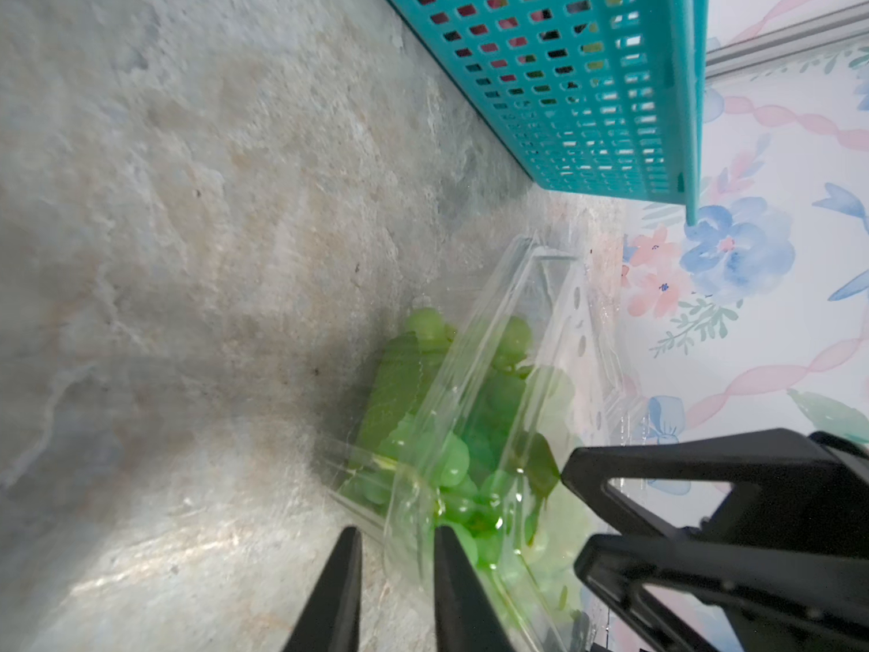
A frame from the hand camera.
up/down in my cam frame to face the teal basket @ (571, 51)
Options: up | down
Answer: up
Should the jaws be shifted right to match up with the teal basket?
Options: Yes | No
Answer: Yes
